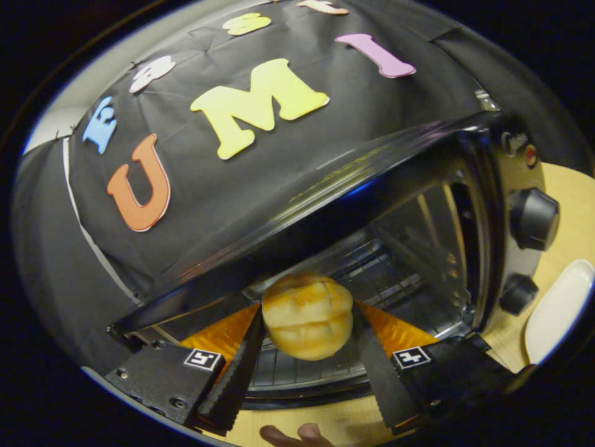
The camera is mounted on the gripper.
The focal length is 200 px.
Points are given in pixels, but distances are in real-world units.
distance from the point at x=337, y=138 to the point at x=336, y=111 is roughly 10 cm
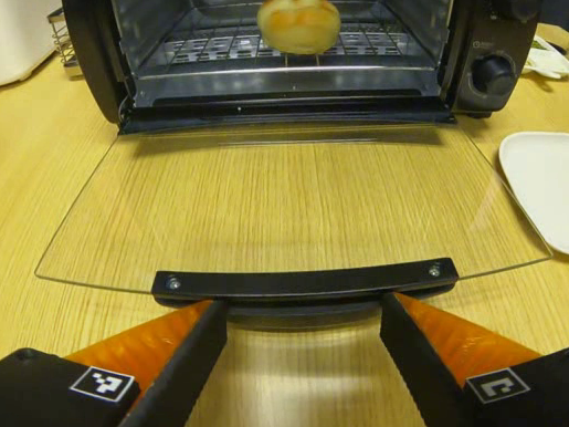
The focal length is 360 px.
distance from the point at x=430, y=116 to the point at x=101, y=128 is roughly 28 cm
